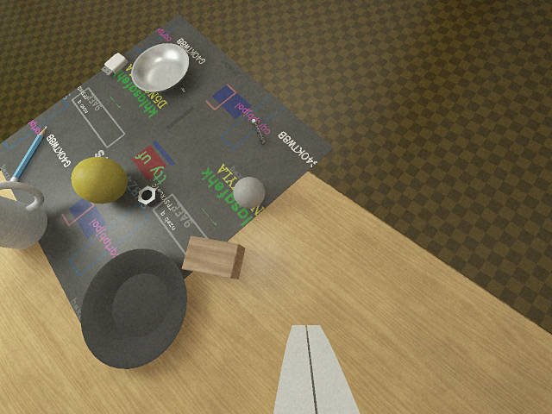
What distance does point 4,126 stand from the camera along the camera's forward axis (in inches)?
53.17

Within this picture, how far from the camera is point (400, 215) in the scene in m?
0.975

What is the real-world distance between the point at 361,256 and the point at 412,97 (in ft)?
3.488

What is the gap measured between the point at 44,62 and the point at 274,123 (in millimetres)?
1805

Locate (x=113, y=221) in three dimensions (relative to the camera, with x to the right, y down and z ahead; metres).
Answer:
(-0.243, 0.021, 0.389)

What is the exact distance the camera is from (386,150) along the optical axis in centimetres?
105.9

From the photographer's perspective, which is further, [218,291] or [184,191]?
[184,191]

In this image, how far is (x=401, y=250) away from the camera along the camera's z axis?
32.9 cm

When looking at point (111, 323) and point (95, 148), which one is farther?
point (95, 148)

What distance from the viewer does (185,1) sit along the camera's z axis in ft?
4.834

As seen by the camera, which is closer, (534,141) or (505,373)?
(505,373)

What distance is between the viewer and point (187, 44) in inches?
18.89

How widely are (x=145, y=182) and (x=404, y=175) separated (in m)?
0.941

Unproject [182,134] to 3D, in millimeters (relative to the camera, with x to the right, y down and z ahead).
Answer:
(-151, -118, 421)

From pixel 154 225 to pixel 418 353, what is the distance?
375 millimetres

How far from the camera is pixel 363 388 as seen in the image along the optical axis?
0.291m

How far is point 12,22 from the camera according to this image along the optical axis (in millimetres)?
1603

